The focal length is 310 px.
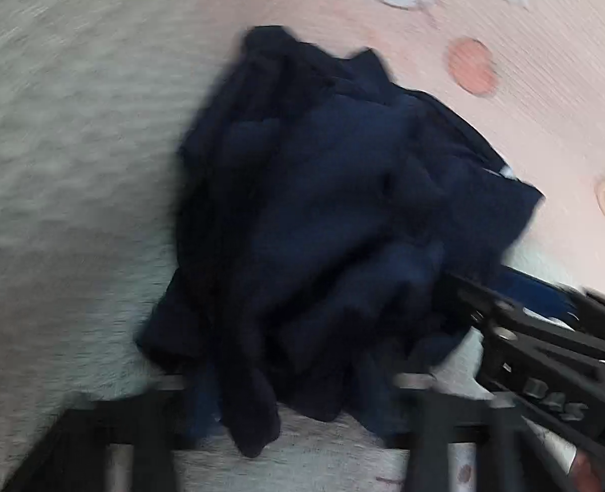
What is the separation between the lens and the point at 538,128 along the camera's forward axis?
0.23 m

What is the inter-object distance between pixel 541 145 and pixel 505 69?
92 mm

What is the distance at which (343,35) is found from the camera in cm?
19.2

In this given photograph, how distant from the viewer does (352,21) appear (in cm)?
19.8

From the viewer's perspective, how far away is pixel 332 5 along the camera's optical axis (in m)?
0.19

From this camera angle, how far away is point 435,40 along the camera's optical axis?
22.5cm

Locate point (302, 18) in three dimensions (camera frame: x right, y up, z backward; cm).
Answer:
(0.1, 16.6, -18.2)

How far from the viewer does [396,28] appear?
21.4 cm

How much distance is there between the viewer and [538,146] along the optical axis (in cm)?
22.3

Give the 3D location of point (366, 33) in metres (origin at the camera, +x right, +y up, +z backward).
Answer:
(0.052, 0.168, -0.200)

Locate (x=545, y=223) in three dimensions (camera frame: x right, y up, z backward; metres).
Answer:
(0.190, 0.017, -0.186)

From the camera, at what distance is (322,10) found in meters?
0.19

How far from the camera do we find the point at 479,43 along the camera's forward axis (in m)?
0.23
